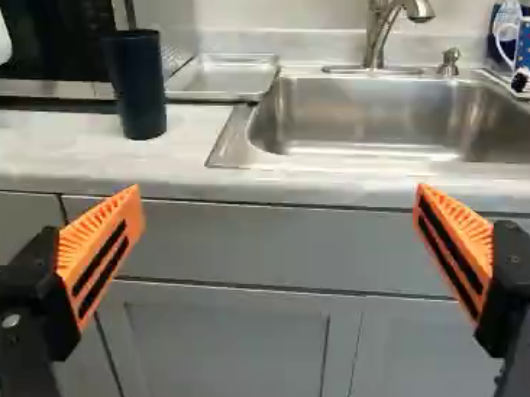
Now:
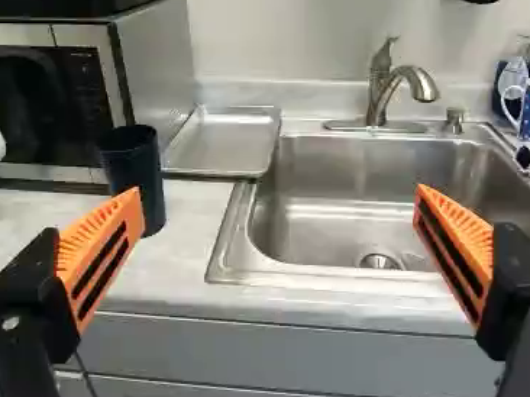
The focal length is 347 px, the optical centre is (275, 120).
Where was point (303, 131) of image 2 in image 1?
[302, 74]
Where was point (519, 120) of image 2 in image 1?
[513, 59]
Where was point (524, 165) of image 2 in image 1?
[520, 89]
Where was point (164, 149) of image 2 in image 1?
[166, 72]
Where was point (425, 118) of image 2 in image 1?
[422, 64]
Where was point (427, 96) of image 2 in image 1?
[423, 14]
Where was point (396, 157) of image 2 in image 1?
[394, 97]
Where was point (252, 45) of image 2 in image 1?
out of view
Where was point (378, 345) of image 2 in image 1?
[378, 227]
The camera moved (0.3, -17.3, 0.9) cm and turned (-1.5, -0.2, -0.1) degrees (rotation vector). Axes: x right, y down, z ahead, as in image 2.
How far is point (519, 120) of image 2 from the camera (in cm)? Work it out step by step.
Match in image 1: (513, 59)
Lens distortion: small
Without the rotation = (513, 59) rotated by (1.5, 0.2, 0.1) degrees = (516, 50)
Parallax in y = 50 - 120 = -70 px
Pixels from centre = 50 - 120 = -70 px
Depth = (focal length * move down - pixels from centre * move ahead) / parallax = (347 * (-17.3) - (-70) * 0.9) / (-70) = (-6003.1 - (-63)) / (-70) = -5940.1 / (-70) = 84.9 cm
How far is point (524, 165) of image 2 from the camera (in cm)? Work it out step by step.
Match in image 1: (520, 89)
Lens distortion: small
Without the rotation = (520, 89) rotated by (1.5, 0.2, 0.1) degrees = (523, 80)
Parallax in y = 80 - 165 = -85 px
Pixels from centre = 80 - 120 = -40 px
Depth = (focal length * move down - pixels from centre * move ahead) / parallax = (347 * (-17.3) - (-40) * 0.9) / (-85) = (-6003.1 - (-36)) / (-85) = -5967.1 / (-85) = 70.2 cm
